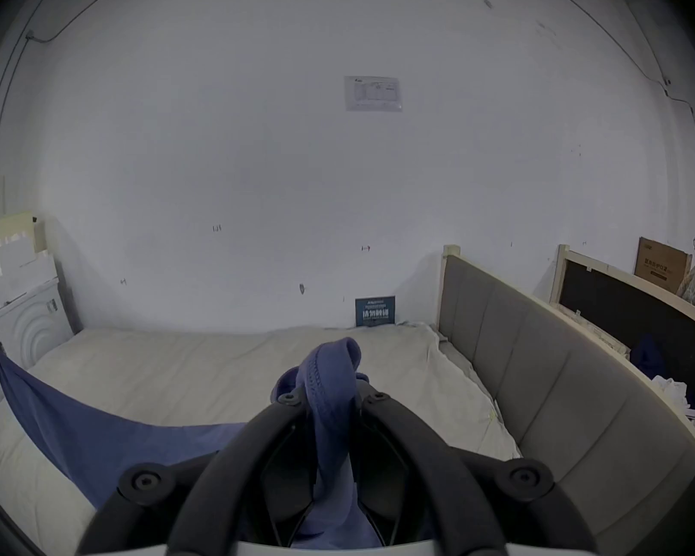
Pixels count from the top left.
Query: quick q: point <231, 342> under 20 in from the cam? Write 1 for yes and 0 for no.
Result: 0
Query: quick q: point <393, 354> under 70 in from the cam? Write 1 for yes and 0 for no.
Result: 1
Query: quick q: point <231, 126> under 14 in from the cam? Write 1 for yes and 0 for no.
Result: 0
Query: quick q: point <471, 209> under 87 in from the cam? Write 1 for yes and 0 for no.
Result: 1
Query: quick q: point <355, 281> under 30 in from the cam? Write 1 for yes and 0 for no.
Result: 0
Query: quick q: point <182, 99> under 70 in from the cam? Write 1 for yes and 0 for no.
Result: 1
